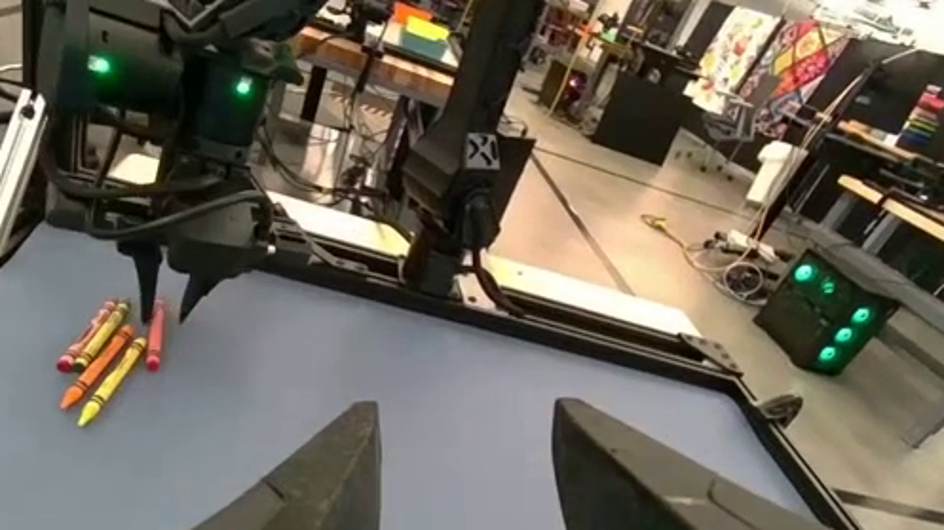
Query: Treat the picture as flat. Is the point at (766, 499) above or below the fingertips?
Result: below
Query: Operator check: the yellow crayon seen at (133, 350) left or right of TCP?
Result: left
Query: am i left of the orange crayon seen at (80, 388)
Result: no
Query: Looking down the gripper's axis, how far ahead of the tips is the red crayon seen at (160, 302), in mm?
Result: 366 millimeters
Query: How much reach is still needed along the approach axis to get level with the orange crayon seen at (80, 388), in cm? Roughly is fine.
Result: 25 centimeters
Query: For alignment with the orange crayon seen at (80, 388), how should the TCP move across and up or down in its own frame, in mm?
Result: 212 millimeters to the left, 115 millimeters down
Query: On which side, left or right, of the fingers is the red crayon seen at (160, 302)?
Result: left
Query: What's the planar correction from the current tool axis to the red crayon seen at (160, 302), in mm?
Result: 201 millimeters to the left, 96 millimeters down
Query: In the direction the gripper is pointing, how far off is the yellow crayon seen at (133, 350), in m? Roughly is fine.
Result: 0.30 meters
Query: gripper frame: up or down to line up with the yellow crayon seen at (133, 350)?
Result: down
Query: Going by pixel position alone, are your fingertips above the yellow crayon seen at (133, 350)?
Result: no
